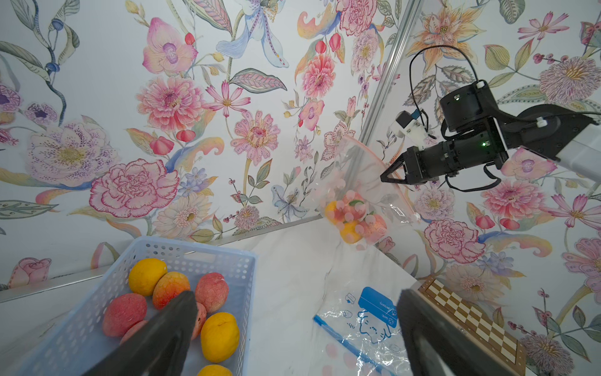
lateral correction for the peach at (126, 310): left
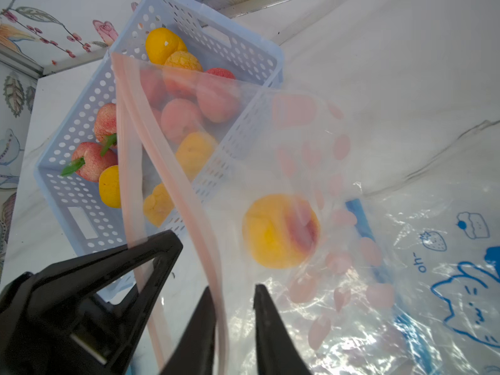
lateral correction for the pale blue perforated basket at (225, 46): left
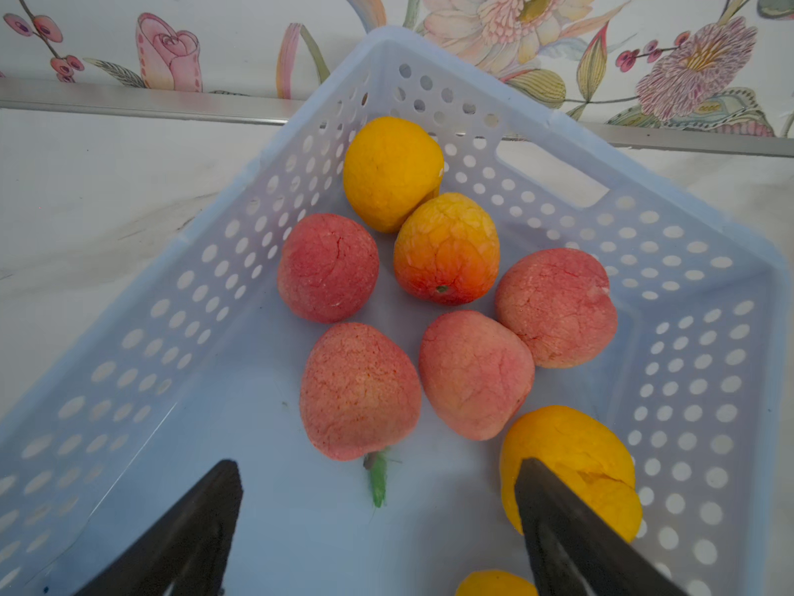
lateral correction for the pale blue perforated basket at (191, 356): left
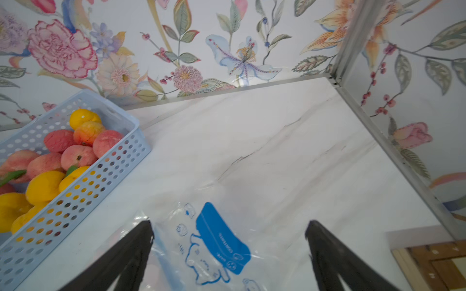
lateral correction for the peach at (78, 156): left
